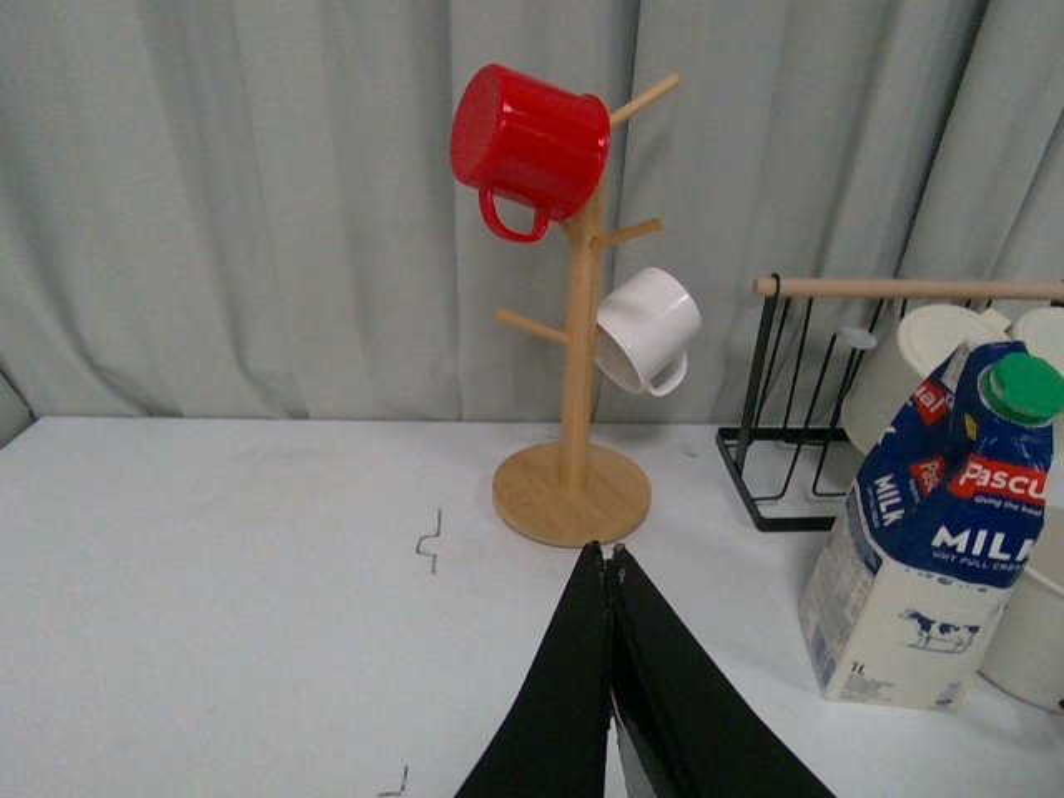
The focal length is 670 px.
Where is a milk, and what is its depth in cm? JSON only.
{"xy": [928, 532], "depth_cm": 30.0}
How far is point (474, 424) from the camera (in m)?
0.63
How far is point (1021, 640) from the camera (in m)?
0.36
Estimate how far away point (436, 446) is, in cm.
59.8
